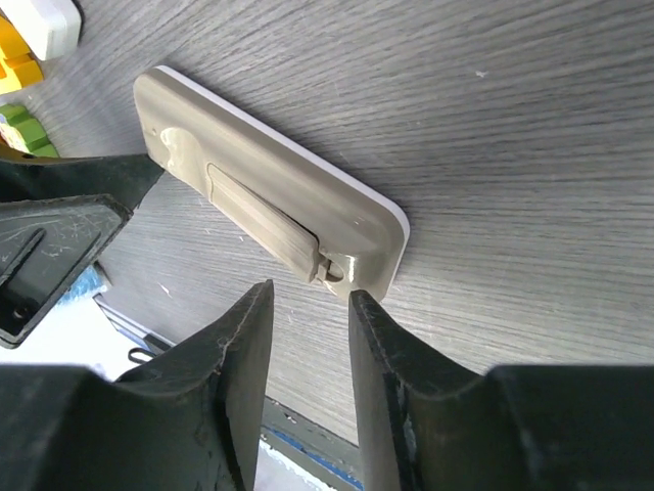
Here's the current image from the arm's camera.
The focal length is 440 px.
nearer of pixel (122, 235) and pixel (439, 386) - Pixel (439, 386).
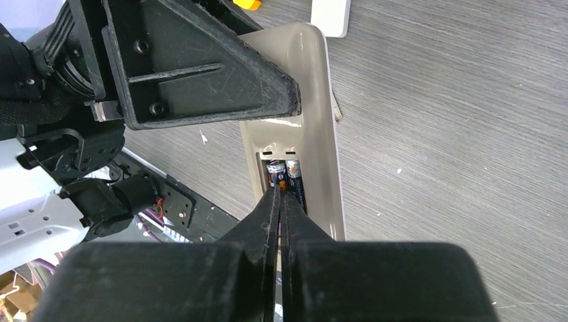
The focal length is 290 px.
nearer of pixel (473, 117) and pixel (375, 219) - Pixel (473, 117).
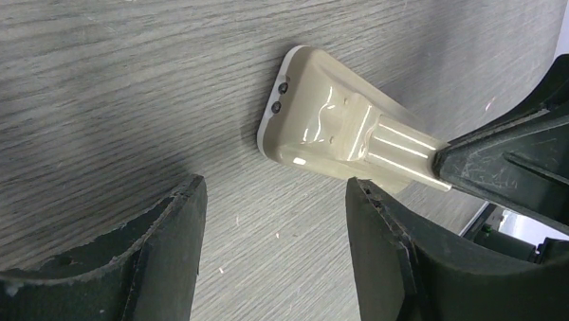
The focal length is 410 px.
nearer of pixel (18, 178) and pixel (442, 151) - Pixel (18, 178).
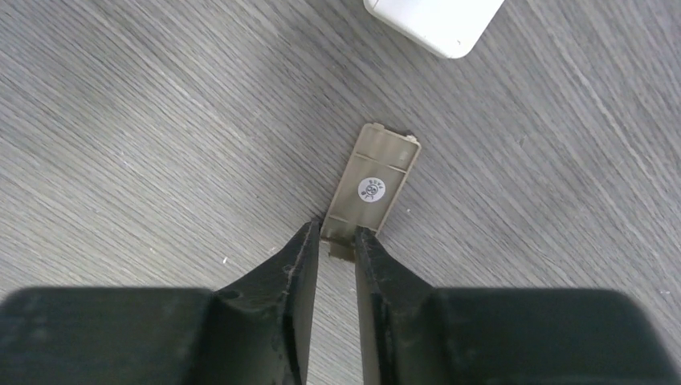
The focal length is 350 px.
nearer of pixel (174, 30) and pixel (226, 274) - Pixel (174, 30).
